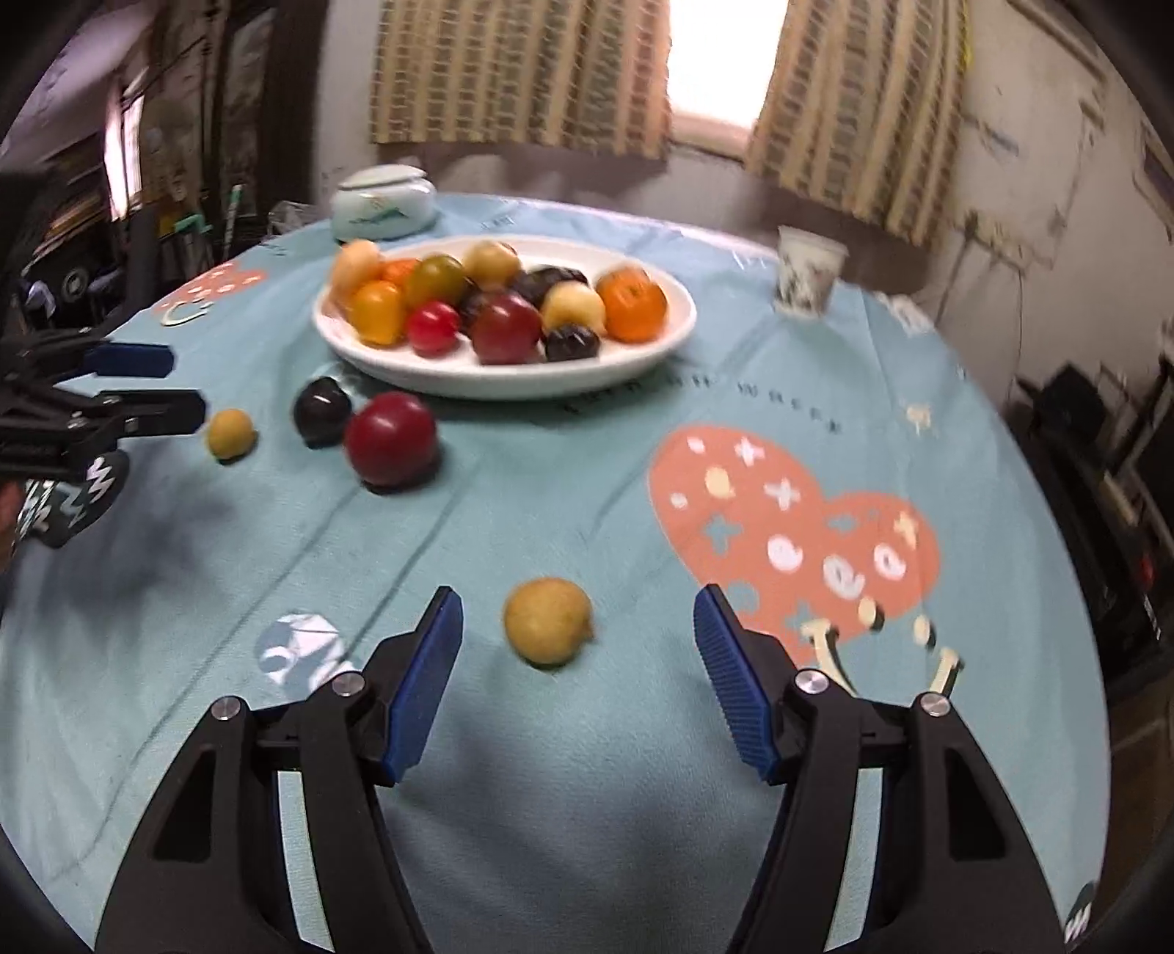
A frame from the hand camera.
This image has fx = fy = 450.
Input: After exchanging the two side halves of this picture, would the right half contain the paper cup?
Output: No
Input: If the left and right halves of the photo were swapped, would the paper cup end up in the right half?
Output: No
